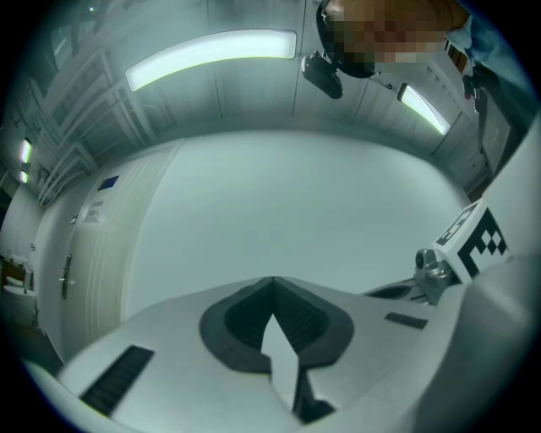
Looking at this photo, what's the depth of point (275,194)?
It's 50.0 centimetres away.
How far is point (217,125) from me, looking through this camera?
78.3 centimetres from the camera.
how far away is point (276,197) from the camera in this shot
That's 49.2 centimetres.
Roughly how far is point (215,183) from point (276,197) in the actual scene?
Just about 27.1 centimetres.
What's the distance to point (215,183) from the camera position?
I'd say 51.7 centimetres.
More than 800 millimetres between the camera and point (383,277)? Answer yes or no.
No.
